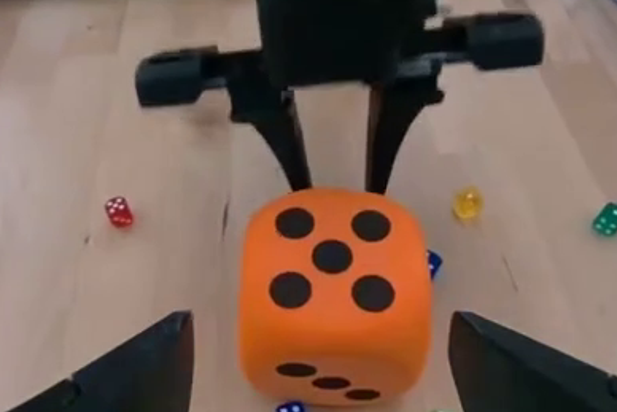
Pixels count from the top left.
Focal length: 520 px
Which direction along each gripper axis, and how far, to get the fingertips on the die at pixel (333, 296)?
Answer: Right 0.4 inches, down 1.2 inches and forward 3.2 inches.
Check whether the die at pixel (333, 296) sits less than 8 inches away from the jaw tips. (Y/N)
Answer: Y.
